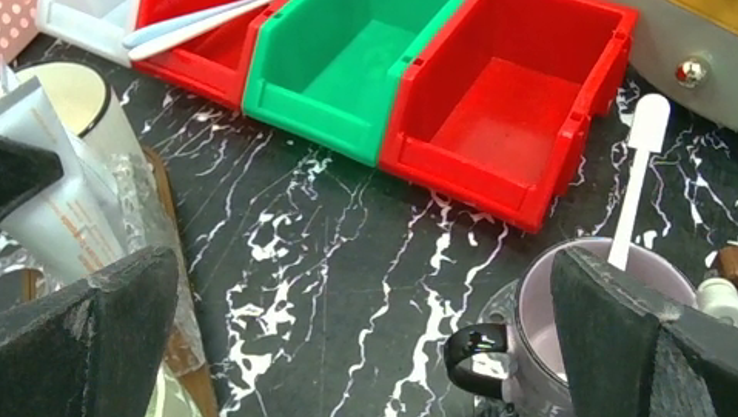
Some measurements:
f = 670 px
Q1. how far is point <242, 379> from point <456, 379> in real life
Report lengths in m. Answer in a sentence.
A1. They're about 0.140 m apart.

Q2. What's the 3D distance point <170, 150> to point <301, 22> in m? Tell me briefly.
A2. About 0.144 m.

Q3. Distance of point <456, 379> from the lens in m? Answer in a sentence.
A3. I'd estimate 0.335 m.

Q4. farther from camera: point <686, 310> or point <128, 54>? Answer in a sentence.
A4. Point <128, 54>, it's more distant.

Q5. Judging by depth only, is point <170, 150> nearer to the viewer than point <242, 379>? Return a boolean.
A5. false

